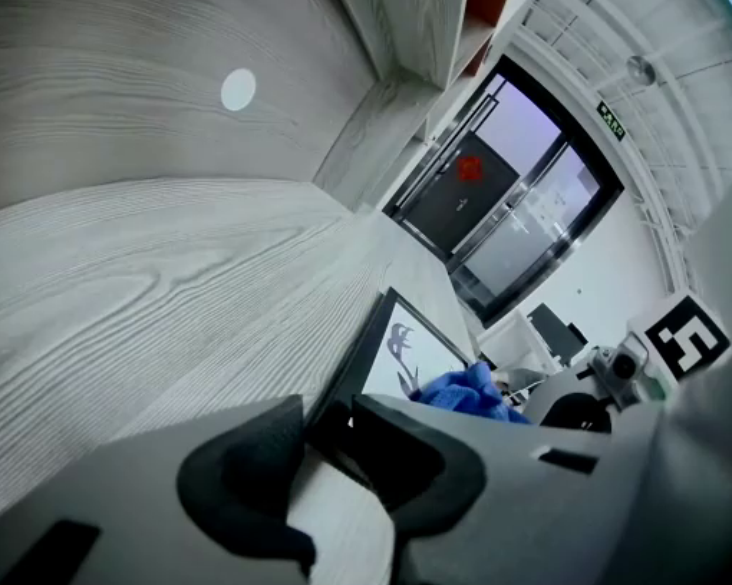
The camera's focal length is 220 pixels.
Q: Determine whether pixel [422, 220] is located at a distance greater than 6.8 meters from the camera.
A: No.
Q: Which is nearest the camera out of pixel [383, 370] and pixel [475, 306]? Tell me briefly.
A: Of pixel [383, 370] and pixel [475, 306], the lower depth value goes to pixel [383, 370].
Q: In terms of depth, which comes first from the camera: pixel [195, 341] or pixel [523, 227]? Tell me briefly.
A: Depth-wise, of pixel [195, 341] and pixel [523, 227], the nearer is pixel [195, 341].
Q: Tell me the distance between pixel [195, 341] and pixel [383, 370]. Tell me briefly.
A: The distance of pixel [195, 341] from pixel [383, 370] is about 0.12 meters.
Q: Say how far pixel [484, 182] is from pixel [523, 227]. Tell me briefly.
A: Pixel [523, 227] lies at a distance from pixel [484, 182] of about 0.78 meters.
Q: Next, the distance between pixel [445, 204] and pixel [422, 220]. Tell me briefly.
A: The distance separating pixel [445, 204] and pixel [422, 220] is roughly 0.38 meters.
Q: What is the depth value of pixel [445, 204]? Tell me briefly.
A: Pixel [445, 204] lies at roughly 2.81 meters from the camera.
Q: How far back from the lens is pixel [484, 182]? Tell me briefly.
A: Looking through the camera, pixel [484, 182] is about 2.60 meters away.
